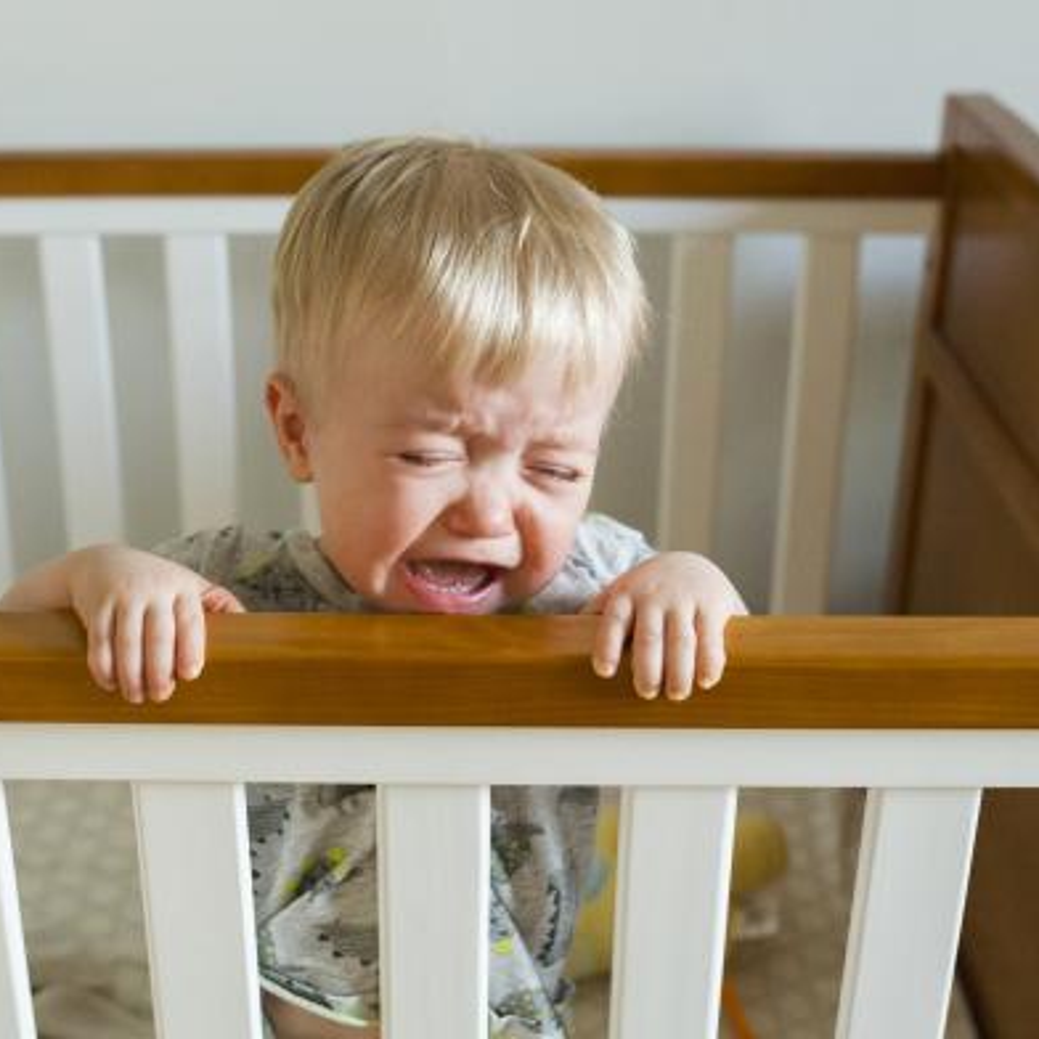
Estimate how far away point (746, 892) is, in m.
1.233
